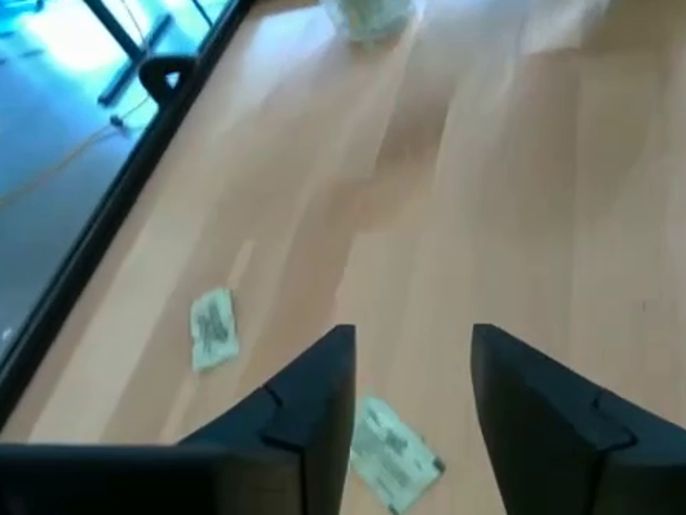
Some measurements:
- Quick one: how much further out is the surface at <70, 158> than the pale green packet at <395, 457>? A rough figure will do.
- 237 cm
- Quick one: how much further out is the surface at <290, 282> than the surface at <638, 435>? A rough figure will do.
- 29 cm
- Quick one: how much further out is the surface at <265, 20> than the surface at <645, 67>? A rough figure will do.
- 25 cm
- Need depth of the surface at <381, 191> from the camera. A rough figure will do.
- 37 cm
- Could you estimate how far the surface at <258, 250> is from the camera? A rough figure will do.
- 38 cm
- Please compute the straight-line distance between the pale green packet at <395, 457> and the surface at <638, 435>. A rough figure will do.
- 21 cm
